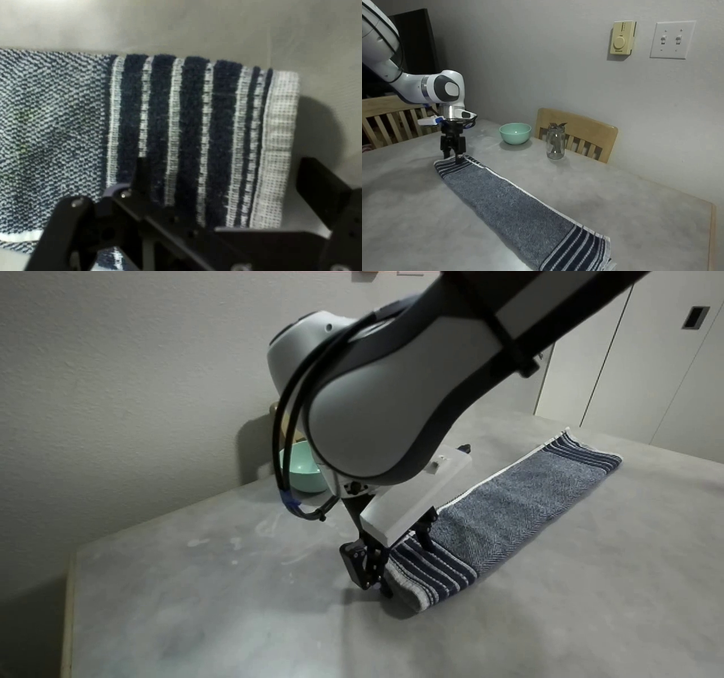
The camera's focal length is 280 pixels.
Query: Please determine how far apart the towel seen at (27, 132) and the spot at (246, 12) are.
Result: Approx. 15.4 centimeters.
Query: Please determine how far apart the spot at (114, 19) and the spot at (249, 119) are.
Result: Approx. 11.2 centimeters.
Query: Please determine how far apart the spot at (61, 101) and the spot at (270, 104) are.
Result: Approx. 12.1 centimeters.
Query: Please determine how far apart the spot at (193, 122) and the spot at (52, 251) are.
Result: Approx. 9.4 centimeters.
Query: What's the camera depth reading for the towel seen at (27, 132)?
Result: Approx. 17.4 centimeters.
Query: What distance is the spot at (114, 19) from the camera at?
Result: Approx. 18.2 centimeters.
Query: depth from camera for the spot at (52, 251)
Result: Approx. 8.2 centimeters.
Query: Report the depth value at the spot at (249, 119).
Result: Approx. 14.1 centimeters.
